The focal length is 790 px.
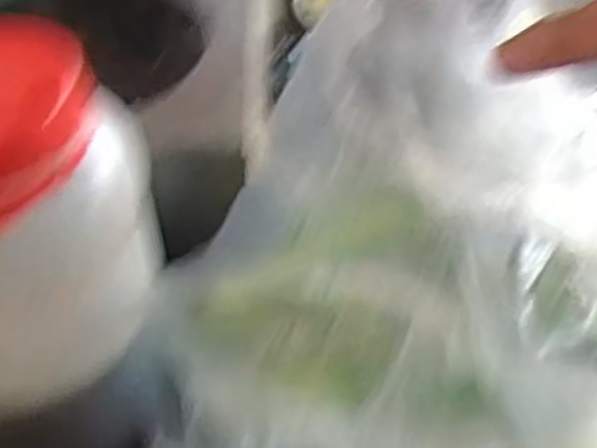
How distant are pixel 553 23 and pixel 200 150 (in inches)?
11.66

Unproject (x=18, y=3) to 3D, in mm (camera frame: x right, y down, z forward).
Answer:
(-285, -224, 777)

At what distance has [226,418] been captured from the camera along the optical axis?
0.520 metres

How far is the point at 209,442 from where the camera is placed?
0.523m

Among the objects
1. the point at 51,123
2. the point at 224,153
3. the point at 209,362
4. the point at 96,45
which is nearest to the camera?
the point at 51,123

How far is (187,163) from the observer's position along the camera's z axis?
0.553 meters

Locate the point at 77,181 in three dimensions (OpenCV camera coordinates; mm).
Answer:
(-122, -24, 433)

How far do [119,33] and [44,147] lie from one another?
0.386 m

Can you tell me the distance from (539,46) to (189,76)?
13.25 inches

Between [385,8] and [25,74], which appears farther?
[25,74]

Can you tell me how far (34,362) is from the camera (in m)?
0.451

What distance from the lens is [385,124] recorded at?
31.3 cm

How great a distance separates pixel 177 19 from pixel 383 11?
0.459 metres

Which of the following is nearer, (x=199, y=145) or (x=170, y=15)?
(x=199, y=145)

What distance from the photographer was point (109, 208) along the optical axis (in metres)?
0.468

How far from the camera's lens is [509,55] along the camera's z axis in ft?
1.106

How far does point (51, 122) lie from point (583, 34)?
259mm

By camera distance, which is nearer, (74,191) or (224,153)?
(74,191)

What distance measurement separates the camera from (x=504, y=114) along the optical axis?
472 millimetres

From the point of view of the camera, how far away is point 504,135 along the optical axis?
47.6 centimetres

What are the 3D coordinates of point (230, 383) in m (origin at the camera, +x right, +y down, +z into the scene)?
(-0.043, 0.101, 0.512)

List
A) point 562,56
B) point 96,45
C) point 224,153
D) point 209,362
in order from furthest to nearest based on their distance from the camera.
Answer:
point 96,45 → point 224,153 → point 209,362 → point 562,56
